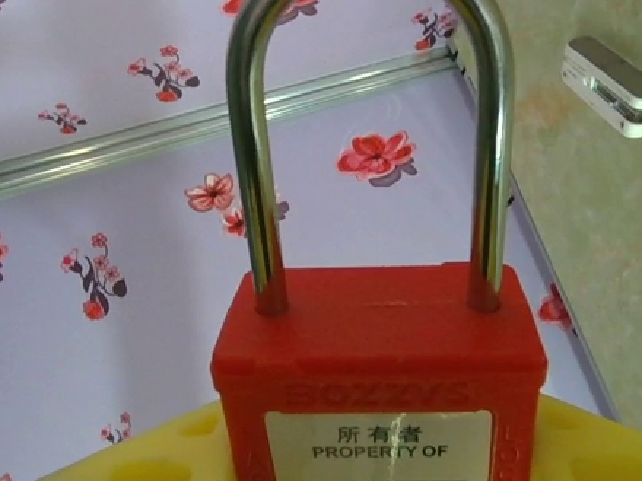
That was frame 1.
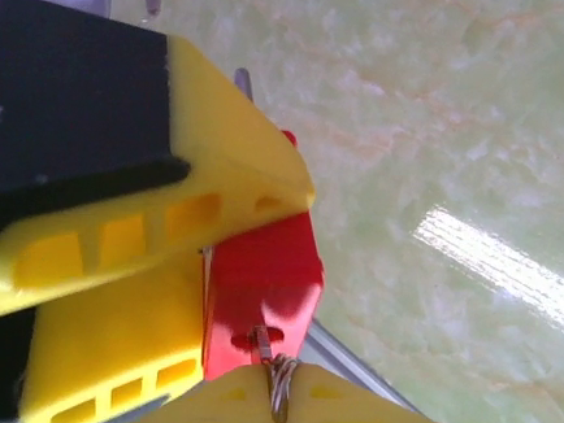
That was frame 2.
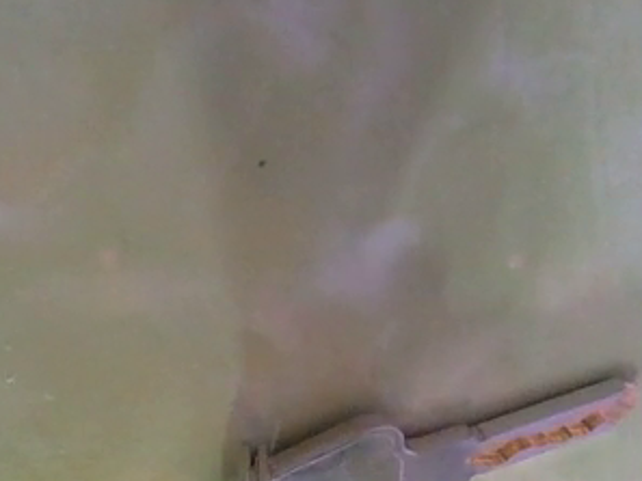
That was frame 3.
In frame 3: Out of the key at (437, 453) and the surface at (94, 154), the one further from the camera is the key at (437, 453).
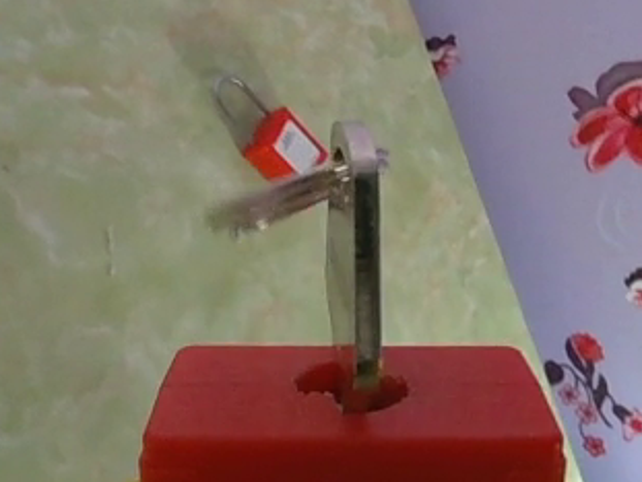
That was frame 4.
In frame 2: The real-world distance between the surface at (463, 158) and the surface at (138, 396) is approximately ten inches.
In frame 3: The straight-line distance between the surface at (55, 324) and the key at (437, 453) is two inches.
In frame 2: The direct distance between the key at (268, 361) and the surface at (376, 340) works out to twelve inches.
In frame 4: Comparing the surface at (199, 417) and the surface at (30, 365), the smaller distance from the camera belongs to the surface at (199, 417).
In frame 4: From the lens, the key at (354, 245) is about three inches away.
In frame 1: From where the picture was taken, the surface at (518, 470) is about three inches away.
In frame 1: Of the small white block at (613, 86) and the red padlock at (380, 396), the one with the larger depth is the small white block.
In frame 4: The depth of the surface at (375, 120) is twenty-four inches.
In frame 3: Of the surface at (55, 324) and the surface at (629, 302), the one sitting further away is the surface at (629, 302).
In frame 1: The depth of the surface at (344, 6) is twenty-seven inches.
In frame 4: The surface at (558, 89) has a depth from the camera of twenty-six inches.
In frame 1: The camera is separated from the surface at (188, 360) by thirty inches.
